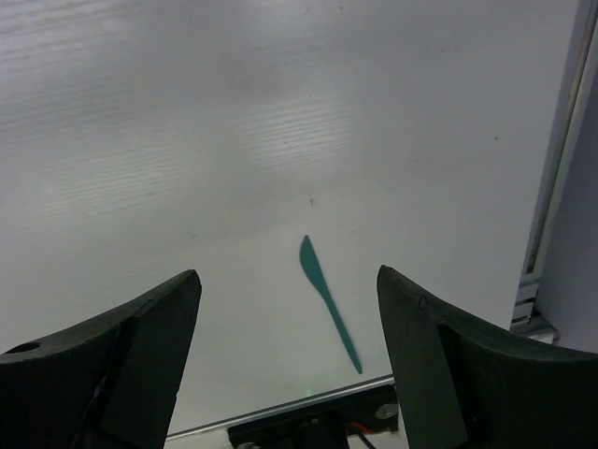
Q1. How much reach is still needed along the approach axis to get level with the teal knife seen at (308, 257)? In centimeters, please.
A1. 9.7 centimeters

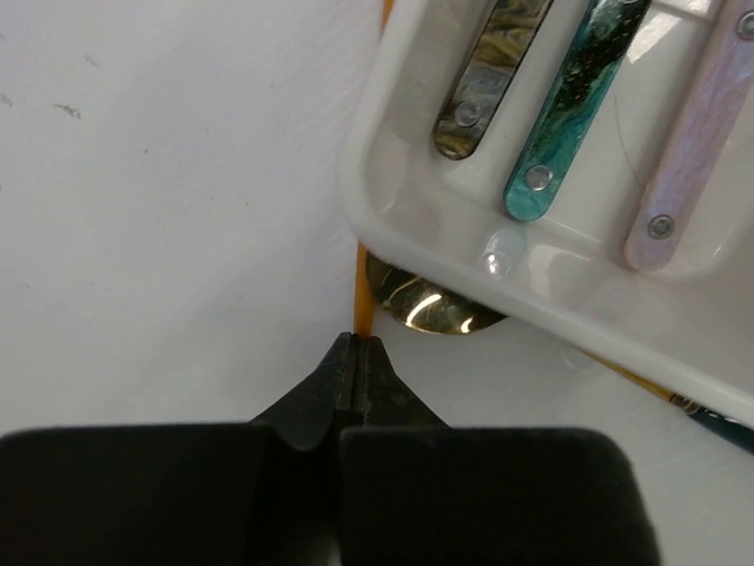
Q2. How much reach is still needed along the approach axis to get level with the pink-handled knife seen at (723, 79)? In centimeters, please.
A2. 2.1 centimeters

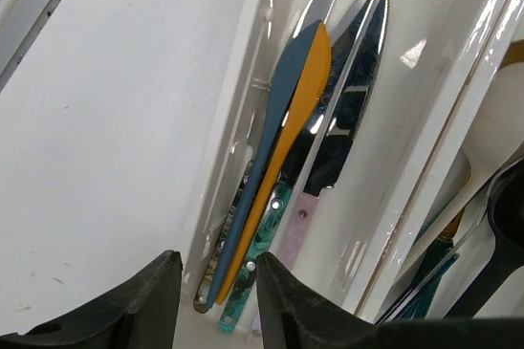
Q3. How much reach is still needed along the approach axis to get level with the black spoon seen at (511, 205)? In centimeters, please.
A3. 3.6 centimeters

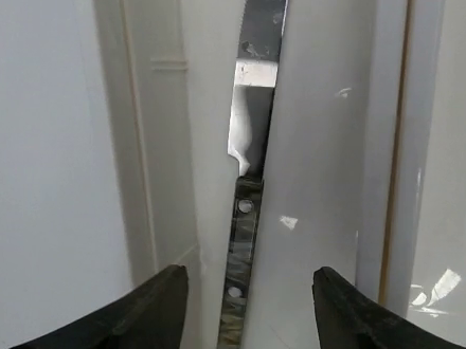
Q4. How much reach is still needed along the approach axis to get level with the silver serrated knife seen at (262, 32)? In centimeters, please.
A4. 8.4 centimeters

